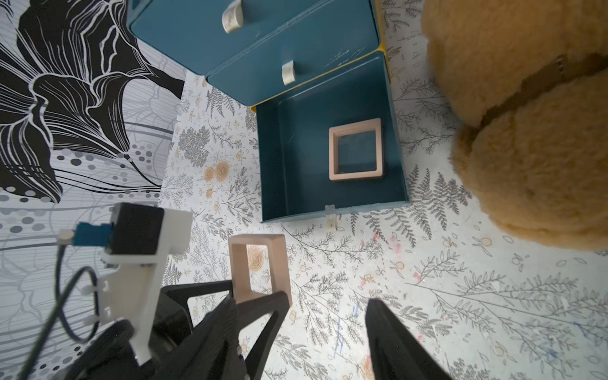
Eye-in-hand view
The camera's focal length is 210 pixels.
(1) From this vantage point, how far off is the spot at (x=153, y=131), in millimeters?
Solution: 578
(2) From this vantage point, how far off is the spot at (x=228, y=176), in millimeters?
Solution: 430
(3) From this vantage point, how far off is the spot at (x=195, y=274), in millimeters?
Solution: 446
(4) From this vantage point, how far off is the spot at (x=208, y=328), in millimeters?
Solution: 74
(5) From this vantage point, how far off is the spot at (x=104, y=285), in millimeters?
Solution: 130
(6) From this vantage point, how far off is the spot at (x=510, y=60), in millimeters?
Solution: 147
